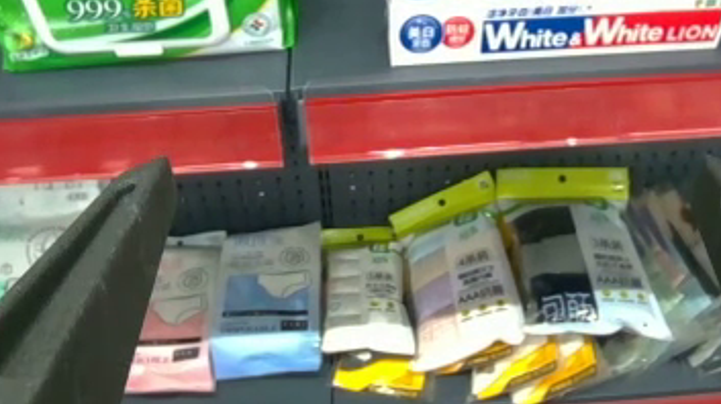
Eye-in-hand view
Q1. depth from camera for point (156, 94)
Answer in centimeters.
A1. Roughly 40.0 cm from the viewpoint.

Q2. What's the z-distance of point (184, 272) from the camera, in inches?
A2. 30.3 in.

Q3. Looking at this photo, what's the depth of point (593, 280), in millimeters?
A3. Around 651 mm.

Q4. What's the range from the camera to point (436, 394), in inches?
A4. Maybe 26.8 in.

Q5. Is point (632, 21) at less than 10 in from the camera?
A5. no

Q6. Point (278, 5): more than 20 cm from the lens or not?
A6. yes

